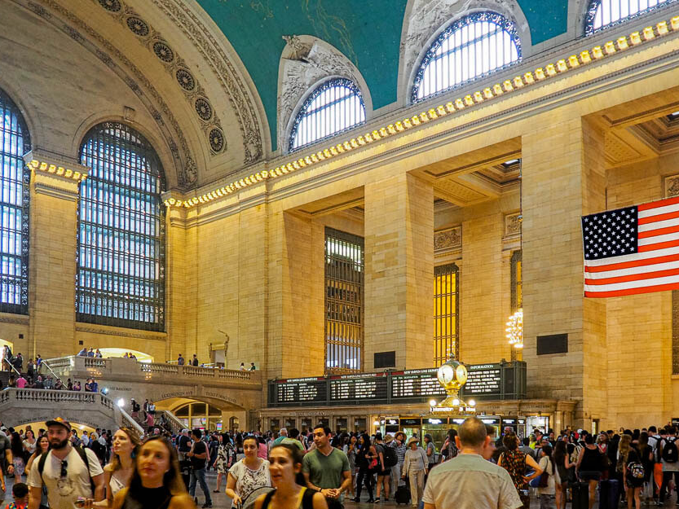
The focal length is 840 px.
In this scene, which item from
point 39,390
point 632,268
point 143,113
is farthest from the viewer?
point 143,113

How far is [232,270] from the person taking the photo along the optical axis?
34.8 meters

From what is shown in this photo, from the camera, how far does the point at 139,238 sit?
37.2 meters

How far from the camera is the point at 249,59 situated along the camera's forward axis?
33.3 m

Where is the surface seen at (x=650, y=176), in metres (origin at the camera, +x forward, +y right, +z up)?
(27.87, 10.30, 2.60)

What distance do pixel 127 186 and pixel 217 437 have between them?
53.1 feet

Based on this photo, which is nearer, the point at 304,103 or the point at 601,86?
the point at 601,86

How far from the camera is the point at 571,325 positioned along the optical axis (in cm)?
2266

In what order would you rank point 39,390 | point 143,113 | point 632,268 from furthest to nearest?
point 143,113 > point 39,390 > point 632,268

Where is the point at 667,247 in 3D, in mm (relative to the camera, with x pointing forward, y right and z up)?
(19644, 7680, 171)

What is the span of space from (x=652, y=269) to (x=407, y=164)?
1007 centimetres

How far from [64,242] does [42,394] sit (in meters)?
11.2

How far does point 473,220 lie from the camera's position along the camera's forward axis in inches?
1337

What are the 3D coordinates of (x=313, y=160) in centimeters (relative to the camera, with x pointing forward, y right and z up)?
(3137, -97, 353)

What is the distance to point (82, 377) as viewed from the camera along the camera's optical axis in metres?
27.5

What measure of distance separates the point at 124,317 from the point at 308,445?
17753mm

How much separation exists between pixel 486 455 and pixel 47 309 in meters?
30.7

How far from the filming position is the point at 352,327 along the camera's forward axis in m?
38.2

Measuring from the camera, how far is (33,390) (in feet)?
78.7

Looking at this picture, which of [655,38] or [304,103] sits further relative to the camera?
[304,103]

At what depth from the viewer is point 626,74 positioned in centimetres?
2252

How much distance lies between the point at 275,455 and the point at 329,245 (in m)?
33.1

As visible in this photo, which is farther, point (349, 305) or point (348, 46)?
point (349, 305)
